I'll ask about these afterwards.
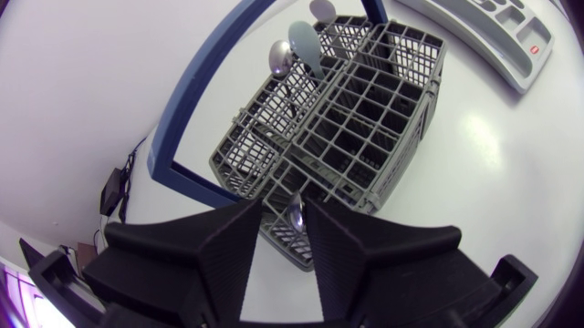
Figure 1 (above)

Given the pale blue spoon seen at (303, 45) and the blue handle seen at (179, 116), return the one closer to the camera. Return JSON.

{"value": "blue handle"}

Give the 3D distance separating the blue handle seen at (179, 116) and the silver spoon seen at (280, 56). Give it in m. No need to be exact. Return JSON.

{"value_m": 0.13}

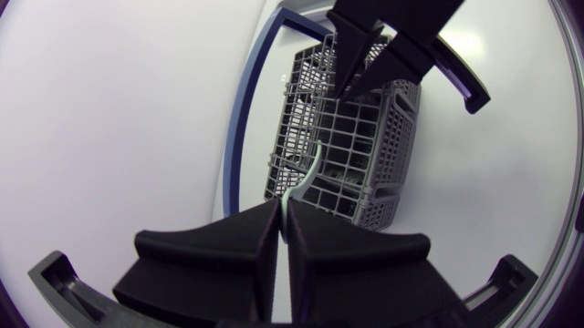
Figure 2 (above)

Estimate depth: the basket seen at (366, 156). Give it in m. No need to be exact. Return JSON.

{"value_m": 0.18}

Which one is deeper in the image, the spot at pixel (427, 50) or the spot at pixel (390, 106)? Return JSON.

{"value": "spot at pixel (390, 106)"}

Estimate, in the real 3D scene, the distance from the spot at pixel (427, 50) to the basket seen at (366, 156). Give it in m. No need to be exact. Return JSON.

{"value_m": 0.11}

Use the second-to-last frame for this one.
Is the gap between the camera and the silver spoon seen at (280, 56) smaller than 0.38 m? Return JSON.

{"value": true}

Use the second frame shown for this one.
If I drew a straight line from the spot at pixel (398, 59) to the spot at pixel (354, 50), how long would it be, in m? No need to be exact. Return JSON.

{"value_m": 0.03}

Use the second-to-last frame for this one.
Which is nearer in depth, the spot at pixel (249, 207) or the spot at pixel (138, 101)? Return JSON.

{"value": "spot at pixel (249, 207)"}

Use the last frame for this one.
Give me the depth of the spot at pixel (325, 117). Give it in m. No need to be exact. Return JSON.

{"value_m": 0.21}

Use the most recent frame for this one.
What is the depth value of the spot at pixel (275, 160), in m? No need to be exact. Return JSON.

{"value_m": 0.27}

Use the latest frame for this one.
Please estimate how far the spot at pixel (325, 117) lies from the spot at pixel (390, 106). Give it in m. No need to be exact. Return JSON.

{"value_m": 0.07}

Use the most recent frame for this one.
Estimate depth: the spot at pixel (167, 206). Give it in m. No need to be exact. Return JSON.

{"value_m": 0.64}

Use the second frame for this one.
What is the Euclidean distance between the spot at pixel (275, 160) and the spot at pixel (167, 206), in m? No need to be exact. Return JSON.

{"value_m": 0.58}

